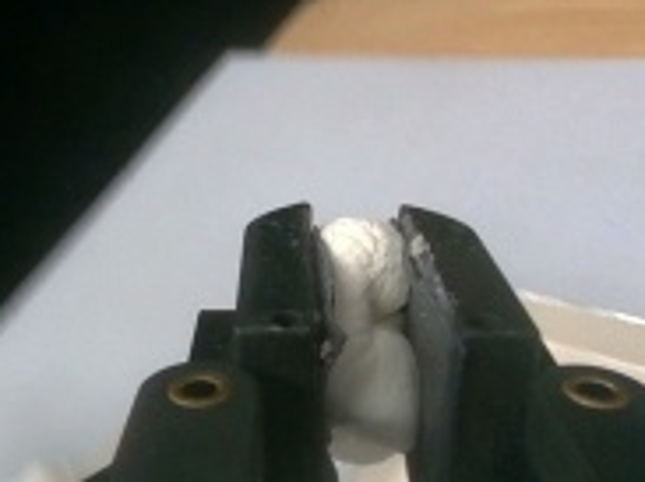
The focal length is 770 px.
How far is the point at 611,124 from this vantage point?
1.124 ft

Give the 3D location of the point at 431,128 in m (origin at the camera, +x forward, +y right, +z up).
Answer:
(0.403, 0.056, 0.059)

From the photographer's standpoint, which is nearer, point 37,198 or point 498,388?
point 498,388

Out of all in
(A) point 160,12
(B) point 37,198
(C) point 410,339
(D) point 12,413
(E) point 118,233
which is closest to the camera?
(C) point 410,339

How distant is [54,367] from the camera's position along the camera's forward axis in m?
0.436

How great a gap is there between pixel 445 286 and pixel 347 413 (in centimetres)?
2.0

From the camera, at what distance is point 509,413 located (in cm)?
7.9

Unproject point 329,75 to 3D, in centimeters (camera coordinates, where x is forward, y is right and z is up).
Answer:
(49.0, 0.4, 10.6)

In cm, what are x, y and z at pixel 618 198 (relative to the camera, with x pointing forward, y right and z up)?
(31.4, 11.8, 1.7)

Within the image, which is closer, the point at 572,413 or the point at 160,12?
the point at 572,413

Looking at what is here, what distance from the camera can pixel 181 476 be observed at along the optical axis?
61 millimetres

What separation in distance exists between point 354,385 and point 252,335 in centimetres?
1.9

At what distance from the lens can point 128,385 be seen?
0.391 metres

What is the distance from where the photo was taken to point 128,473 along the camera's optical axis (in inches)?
2.40

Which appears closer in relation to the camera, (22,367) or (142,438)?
(142,438)

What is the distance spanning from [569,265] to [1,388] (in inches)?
13.05

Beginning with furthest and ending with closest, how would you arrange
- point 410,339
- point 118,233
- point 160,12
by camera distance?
1. point 160,12
2. point 118,233
3. point 410,339

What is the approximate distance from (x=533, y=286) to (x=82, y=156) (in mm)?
699

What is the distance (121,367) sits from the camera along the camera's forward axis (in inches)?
15.94

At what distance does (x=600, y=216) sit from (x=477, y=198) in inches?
2.30

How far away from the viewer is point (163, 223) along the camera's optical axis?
1.567 feet

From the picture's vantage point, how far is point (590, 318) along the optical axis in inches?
10.47
